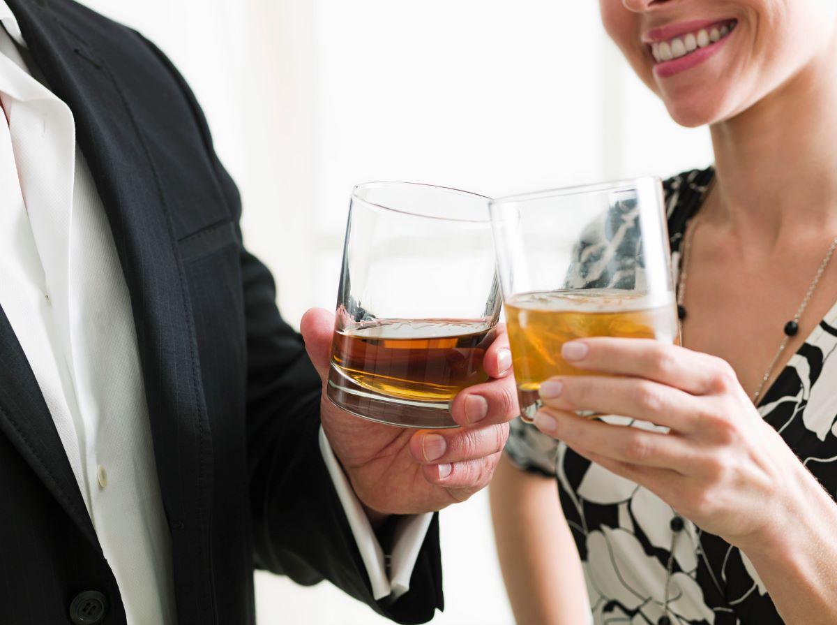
line length the spot at pixel column 259, row 276 to the clear glass tumbler located at column 413, row 303 = 9.7 inches
the spot at pixel column 581, row 315 vs the spot at pixel column 374, row 500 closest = the spot at pixel column 581, row 315
the clear glass tumbler located at column 413, row 303 depth value = 19.2 inches
far object the spot at pixel column 367, row 358 vs the spot at pixel column 259, row 276 = the spot at pixel column 259, row 276
3D distance between the spot at pixel column 374, row 500 and the spot at pixel column 367, row 358 = 5.6 inches
